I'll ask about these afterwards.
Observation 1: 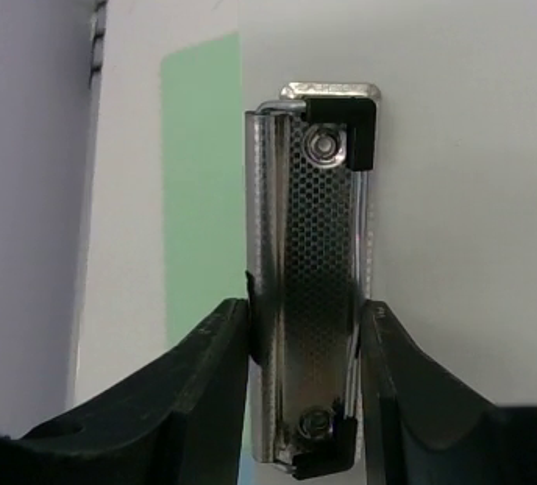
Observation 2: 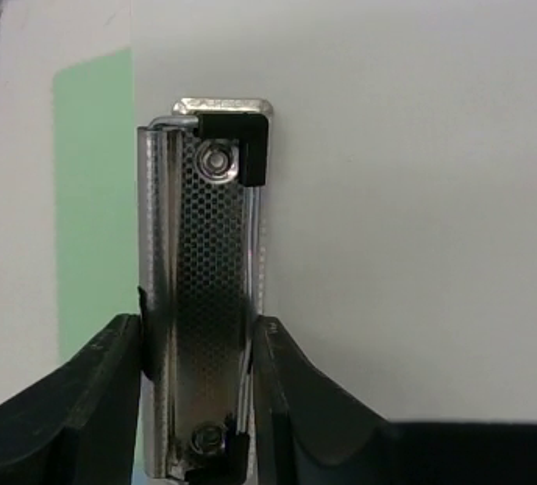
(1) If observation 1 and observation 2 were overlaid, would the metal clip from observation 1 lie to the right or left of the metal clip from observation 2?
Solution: right
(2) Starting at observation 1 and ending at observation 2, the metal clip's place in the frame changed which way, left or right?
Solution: left
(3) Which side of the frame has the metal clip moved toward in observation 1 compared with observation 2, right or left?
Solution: right
